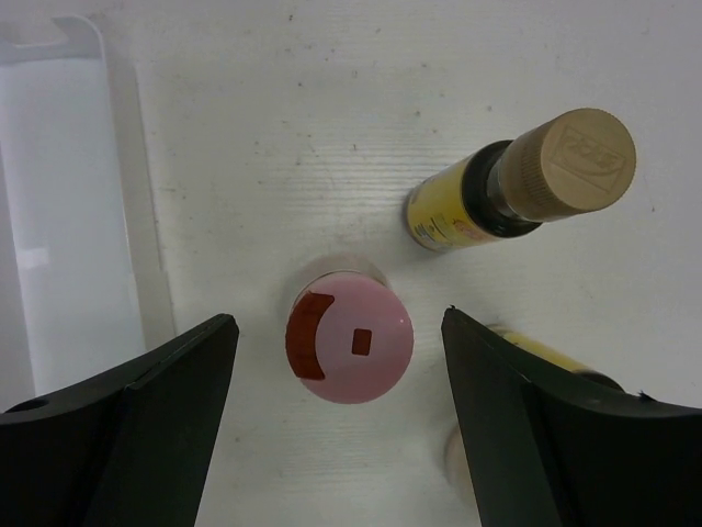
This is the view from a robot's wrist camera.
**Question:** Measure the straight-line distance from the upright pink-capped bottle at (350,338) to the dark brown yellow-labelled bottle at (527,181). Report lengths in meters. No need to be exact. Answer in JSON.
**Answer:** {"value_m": 0.08}

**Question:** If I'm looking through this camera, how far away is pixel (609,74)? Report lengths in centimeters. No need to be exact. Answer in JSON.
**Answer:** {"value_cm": 27}

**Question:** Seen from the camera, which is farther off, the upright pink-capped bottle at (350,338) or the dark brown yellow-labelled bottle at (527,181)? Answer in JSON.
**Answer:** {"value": "upright pink-capped bottle"}

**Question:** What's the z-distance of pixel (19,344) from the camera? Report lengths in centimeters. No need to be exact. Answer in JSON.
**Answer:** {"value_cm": 24}

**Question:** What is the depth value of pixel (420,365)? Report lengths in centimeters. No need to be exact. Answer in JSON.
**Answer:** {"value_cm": 27}

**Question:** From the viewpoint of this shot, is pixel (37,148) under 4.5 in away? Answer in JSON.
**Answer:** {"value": false}

